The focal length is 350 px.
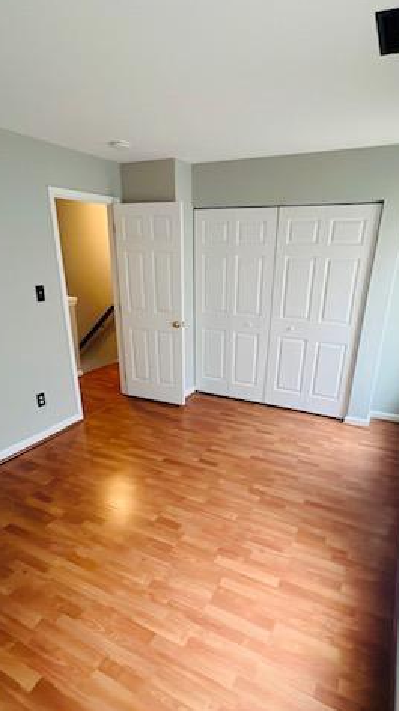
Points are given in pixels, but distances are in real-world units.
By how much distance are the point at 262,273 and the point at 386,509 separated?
2.36 m

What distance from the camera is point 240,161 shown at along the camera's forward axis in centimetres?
351

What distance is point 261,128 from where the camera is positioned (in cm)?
255

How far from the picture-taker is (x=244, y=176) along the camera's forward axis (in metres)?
3.51

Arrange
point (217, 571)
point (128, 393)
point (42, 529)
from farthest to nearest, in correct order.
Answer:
1. point (128, 393)
2. point (42, 529)
3. point (217, 571)

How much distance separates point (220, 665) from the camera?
1.26 meters

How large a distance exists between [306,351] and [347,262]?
2.84 ft

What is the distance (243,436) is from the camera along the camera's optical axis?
10.4 feet

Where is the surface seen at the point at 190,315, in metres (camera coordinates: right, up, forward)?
(-0.09, 0.40, 3.99)

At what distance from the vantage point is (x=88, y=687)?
47.0 inches

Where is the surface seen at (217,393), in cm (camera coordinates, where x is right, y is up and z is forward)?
(22, -48, 413)

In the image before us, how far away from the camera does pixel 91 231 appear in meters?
5.13

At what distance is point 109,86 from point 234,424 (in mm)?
2586

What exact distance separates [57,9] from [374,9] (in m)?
1.06

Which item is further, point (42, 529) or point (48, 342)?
point (48, 342)

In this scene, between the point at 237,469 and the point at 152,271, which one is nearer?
the point at 237,469

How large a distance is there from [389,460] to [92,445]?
2485mm

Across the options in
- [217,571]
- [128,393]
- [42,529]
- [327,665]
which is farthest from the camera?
[128,393]

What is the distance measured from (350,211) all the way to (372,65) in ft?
5.13

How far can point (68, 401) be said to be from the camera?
334cm

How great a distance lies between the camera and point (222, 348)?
13.1 ft

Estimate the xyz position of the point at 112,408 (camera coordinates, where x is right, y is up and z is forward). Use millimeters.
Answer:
(-928, -600, 3758)

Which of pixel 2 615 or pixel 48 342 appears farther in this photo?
pixel 48 342
